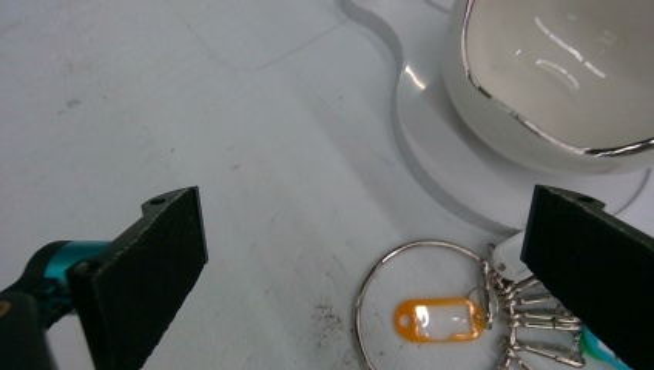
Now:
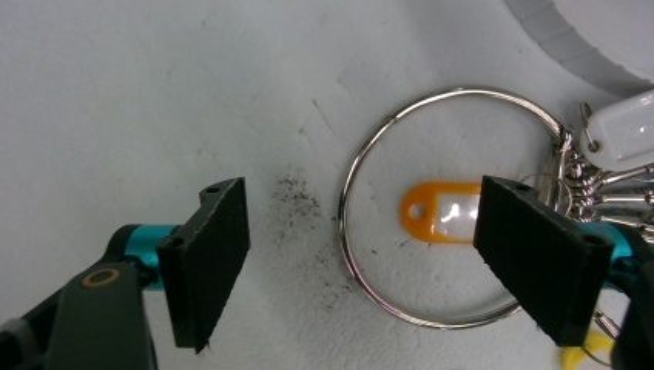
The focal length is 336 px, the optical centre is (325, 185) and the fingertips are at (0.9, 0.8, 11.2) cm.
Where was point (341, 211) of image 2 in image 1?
[355, 323]
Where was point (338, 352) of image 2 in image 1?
out of view
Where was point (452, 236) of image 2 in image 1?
[433, 337]
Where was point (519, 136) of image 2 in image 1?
[459, 267]
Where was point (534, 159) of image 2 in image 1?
[473, 280]
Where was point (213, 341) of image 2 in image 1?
out of view
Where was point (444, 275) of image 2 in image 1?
[434, 369]
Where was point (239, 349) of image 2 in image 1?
out of view
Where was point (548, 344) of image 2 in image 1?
out of view
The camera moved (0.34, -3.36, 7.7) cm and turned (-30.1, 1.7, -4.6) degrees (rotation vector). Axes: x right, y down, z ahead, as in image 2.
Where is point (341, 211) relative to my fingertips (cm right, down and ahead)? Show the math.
Same point in image 1: (355, 323)
Lens distortion: small
Without the rotation = (355, 323) rotated by (30.1, -1.7, 4.6) degrees = (340, 141)
Disparity in y = 141 - 211 = -70 px
Pixels from centre = 141 - 185 = -44 px
Depth = (focal length * move down - pixels from centre * move ahead) / disparity = (336 * (-3.36) - (-44) * 7.7) / (-70) = (-1128.96 - (-338.8)) / (-70) = -790.16 / (-70) = 11.3 cm
Right of the camera = (x - centre x) * depth / focal length = (341 - 325) * 11.3 / 336 = 0.5 cm
Down from the camera = (y - centre y) * depth / focal length = (211 - 185) * 11.3 / 336 = 0.9 cm
From the fingertips = (right, down, depth) - fingertips = (0.5, 0.9, 11.3) - (0.9, 0.8, 11.2) = (-0.4, 0.1, 0.1) cm
Would closing now pinch that exact spot? yes
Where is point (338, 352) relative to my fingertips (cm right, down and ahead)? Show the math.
Same point in image 1: out of view, so can't triangulate
Estimated depth ~ 12.6 cm
Right of the camera = (x - centre x) * depth / focal length = (338 - 325) * 12.6 / 336 = 0.5 cm
Down from the camera = (y - centre y) * depth / focal length = (352 - 185) * 12.6 / 336 = 6.3 cm
From the fingertips = (right, down, depth) - fingertips = (0.5, 6.3, 12.6) - (0.9, 0.8, 11.2) = (-0.4, 5.5, 1.4) cm
Would closing now pinch that exact spot? no
